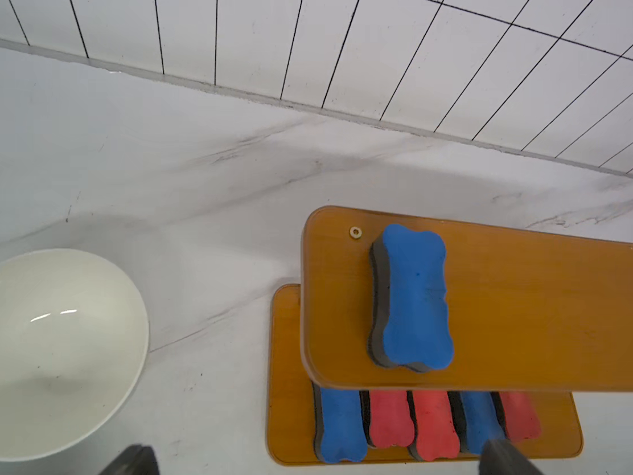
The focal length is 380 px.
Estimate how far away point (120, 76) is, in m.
0.396
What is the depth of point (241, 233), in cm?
36.1
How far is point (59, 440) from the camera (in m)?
0.220
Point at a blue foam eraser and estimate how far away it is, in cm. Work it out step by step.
Pixel: (472, 403)
Opposite edges: (454, 425), (496, 415)
Size in the image = √((496 - 454)² + (425 - 415)²) = 43 px
True size ≈ 3.5 cm
Depth = focal length × true size / size in the image = 380 × 3.5 / 43 = 30.9 cm
